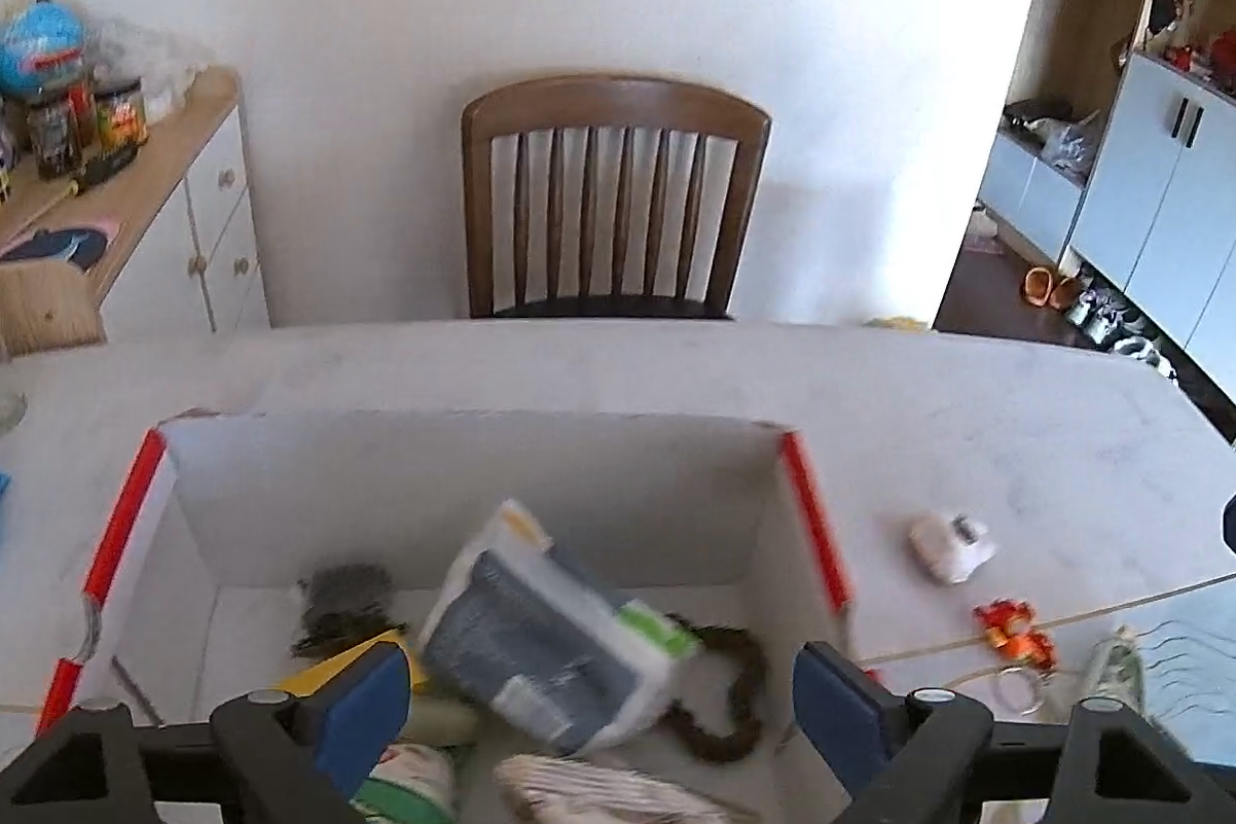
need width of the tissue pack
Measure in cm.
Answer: 6.3 cm.
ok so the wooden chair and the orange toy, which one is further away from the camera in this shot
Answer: The wooden chair.
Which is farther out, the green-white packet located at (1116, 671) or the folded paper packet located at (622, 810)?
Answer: The green-white packet.
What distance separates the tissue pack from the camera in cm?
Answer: 29.8 cm.
